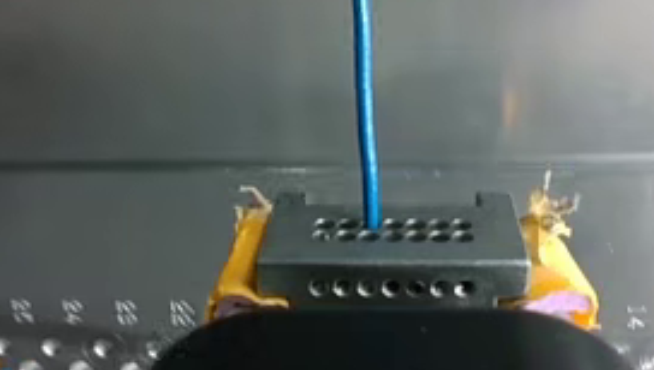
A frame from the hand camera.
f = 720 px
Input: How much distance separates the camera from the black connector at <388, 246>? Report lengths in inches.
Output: ~4 in
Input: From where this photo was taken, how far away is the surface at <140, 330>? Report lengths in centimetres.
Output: ~30 cm
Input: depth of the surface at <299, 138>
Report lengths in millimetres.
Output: ~263 mm
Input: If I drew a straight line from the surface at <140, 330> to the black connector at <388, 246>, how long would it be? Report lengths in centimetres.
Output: ~21 cm
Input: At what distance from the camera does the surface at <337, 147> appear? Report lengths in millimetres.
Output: ~261 mm
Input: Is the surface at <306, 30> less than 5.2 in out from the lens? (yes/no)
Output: no
